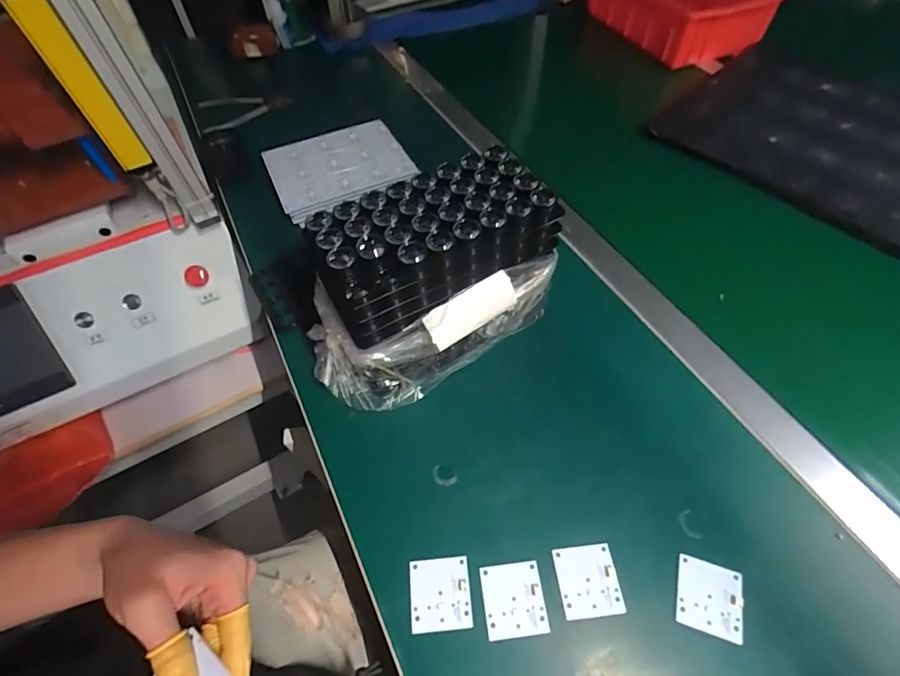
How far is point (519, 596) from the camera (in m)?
0.33
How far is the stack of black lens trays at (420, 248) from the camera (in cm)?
37.7
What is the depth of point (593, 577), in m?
0.34
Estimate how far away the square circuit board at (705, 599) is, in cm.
33.3
